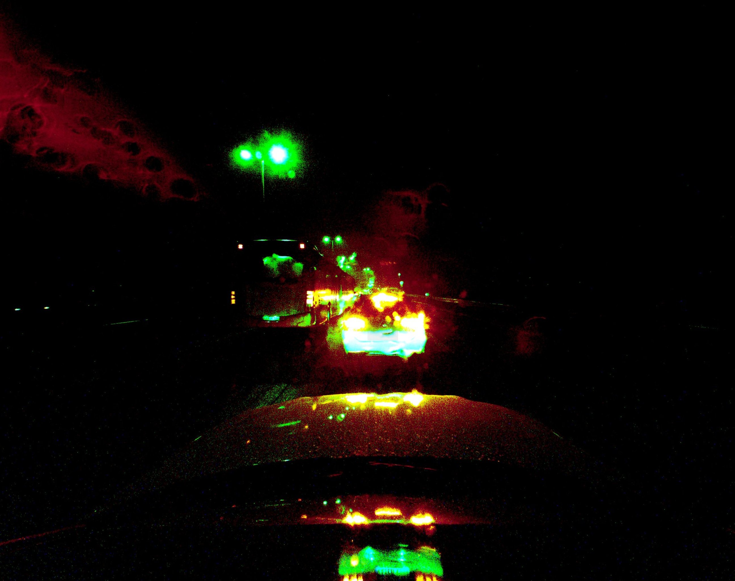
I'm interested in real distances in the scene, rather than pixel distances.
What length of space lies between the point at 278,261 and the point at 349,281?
13148 millimetres

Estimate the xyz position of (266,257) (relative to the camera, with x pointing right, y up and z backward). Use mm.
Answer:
(-3206, 929, -8275)

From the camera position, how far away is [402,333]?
5.24 metres

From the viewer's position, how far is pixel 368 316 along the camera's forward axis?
5.32 meters

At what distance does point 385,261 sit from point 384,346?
160 centimetres

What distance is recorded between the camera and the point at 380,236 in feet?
17.2

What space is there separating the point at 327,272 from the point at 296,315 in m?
3.18

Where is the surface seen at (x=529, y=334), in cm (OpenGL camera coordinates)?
(517, -147, -906)

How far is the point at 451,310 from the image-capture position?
19249 millimetres

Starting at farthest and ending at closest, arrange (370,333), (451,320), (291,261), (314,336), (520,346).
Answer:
(451,320) → (314,336) → (291,261) → (520,346) → (370,333)

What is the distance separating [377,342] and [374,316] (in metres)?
0.49

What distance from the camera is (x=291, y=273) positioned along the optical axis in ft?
27.0

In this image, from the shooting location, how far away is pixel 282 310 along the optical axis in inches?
325

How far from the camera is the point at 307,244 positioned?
8310 mm

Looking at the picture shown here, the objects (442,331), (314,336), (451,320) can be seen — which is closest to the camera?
(314,336)

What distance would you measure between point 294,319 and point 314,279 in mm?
1341

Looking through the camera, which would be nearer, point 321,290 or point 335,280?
point 321,290

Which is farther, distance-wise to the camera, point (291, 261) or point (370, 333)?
point (291, 261)

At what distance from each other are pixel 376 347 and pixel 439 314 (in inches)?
472

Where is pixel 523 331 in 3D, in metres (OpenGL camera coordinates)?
(5.27, -1.48, -9.62)

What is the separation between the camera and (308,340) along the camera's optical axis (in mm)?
8353

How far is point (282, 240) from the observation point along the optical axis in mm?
8336

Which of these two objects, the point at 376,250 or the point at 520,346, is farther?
the point at 520,346
